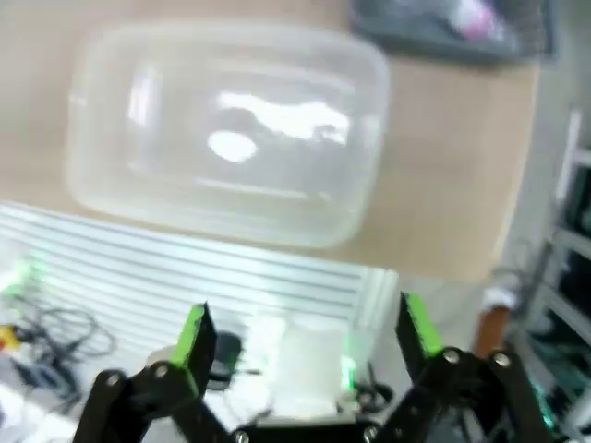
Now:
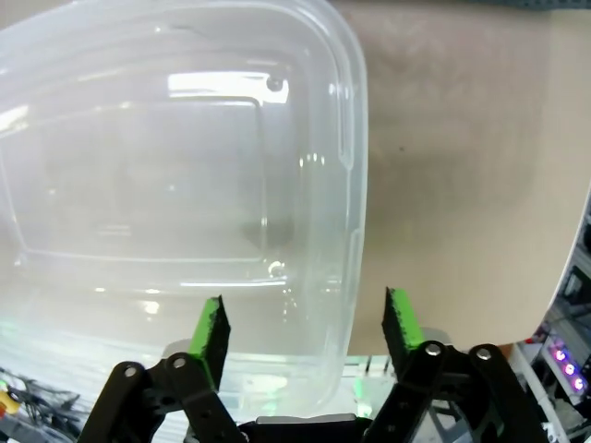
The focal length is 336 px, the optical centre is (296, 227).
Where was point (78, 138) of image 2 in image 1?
[220, 93]
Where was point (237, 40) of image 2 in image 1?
[325, 63]
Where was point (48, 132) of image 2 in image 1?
[198, 85]
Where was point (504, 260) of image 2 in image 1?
[457, 211]
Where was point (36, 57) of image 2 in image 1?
[200, 39]
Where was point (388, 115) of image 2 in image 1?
[393, 113]
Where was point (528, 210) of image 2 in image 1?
[472, 180]
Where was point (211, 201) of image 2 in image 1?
[294, 143]
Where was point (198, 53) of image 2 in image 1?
[304, 65]
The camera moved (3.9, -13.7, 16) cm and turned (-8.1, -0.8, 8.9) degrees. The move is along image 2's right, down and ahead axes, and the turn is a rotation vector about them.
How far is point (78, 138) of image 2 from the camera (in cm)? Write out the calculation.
Same point in image 1: (220, 93)
Lens distortion: too large to triangulate
Depth: about 19.9 cm
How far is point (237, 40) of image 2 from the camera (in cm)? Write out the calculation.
Same point in image 1: (325, 63)
Lens distortion: too large to triangulate
Depth: about 17.4 cm
